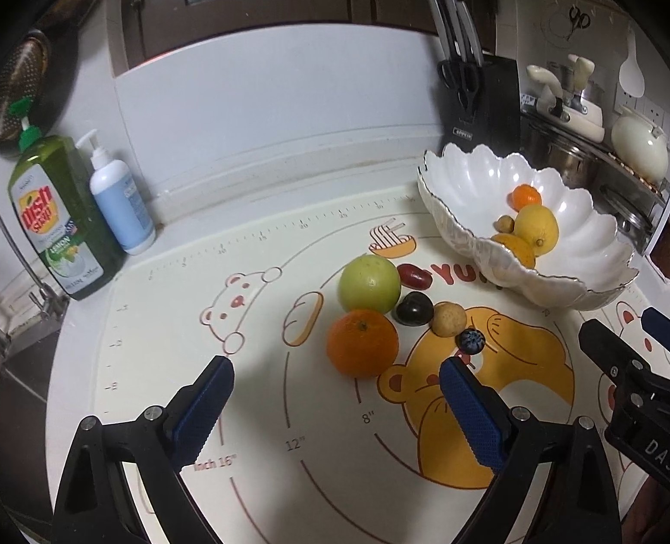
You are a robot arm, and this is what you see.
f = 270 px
Find the depth of the tan longan-like fruit at (448, 318). I need it in cm. approximately 17.8 cm
Is the small tan fruit at (505, 223) further back in the scene than the small dark blueberry at (470, 340)? Yes or no? yes
Determine whether the printed cream silicone mat at (175, 318) is positioned farther from the camera than the dark purple plum at (414, 309). Yes or no? yes
State how much farther from the camera the red date at (414, 275) is than the green apple at (369, 284). I need it in cm. approximately 3.4 cm
I need to know: is the spot at pixel (171, 340) nearer the camera than the spot at pixel (256, 142) is? Yes or no? yes
Could you estimate how far the spot at pixel (228, 180) is from the camera (cm)? approximately 35.3 cm
